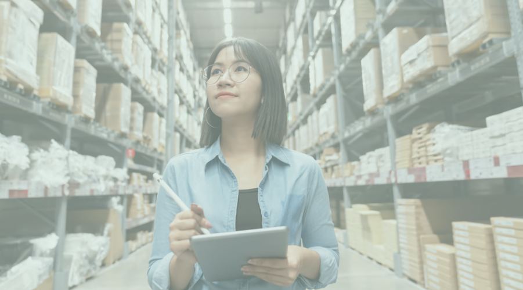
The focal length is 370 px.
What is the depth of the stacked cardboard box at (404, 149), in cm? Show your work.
Opposite edges: (403, 135), (403, 168)
Actual span ~ 32.4 cm
Span in pixels = 168 - 135 = 33 px
Depth = focal length * actual span / span in pixels = 370 * 32.4 / 33 = 363.3 cm
